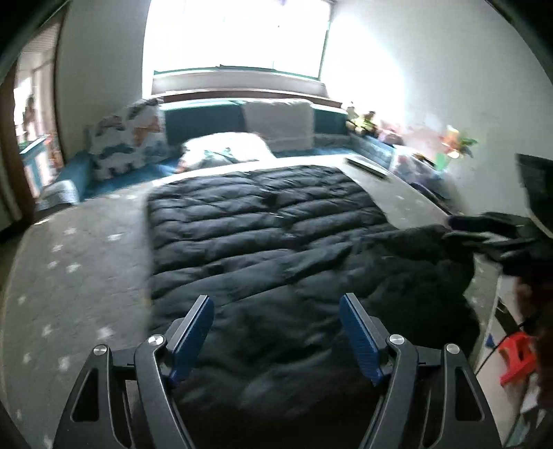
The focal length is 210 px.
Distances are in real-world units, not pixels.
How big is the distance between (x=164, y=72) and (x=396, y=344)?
281.4 centimetres

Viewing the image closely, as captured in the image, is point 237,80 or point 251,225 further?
point 237,80

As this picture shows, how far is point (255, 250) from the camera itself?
0.306 meters

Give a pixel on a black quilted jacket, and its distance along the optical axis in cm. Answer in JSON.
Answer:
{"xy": [263, 228], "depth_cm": 34.5}

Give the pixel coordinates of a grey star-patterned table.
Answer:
[76, 269]

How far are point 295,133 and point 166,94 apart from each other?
1.388 m

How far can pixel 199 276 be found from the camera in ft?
0.795

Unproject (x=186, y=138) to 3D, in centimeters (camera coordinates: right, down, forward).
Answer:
(-76.4, -84.8, 155.6)

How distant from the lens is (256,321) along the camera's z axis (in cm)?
20.2

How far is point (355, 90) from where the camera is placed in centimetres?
206.7

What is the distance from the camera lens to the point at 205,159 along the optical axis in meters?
1.253

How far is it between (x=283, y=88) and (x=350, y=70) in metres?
0.935

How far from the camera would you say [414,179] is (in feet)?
5.014

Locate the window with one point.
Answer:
[238,35]

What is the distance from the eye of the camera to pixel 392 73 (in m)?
1.492

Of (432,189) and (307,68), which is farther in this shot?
(307,68)

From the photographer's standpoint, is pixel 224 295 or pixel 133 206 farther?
pixel 133 206

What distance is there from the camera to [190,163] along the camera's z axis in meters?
1.224

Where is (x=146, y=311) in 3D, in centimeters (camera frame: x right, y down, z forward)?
(-17.4, 9.9, 23.2)

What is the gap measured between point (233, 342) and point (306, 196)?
317mm
